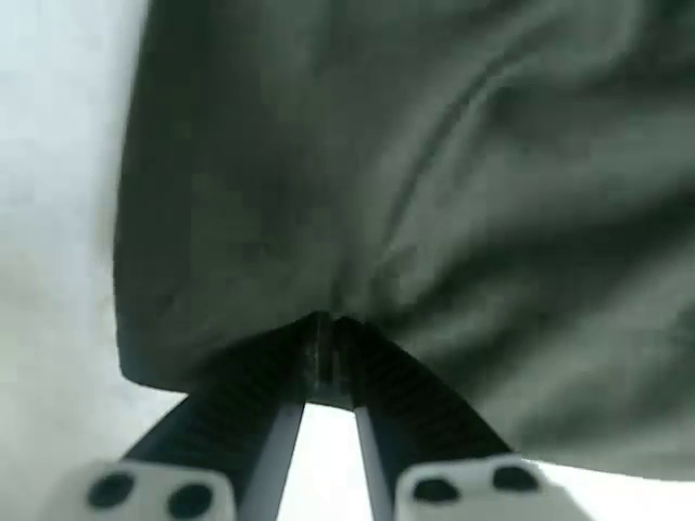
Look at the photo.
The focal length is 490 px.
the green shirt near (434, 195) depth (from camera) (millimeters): 121
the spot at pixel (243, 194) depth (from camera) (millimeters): 123
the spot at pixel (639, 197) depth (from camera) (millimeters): 115
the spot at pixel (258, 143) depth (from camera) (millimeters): 119
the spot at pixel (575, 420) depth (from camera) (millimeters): 124
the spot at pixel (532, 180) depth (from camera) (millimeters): 118
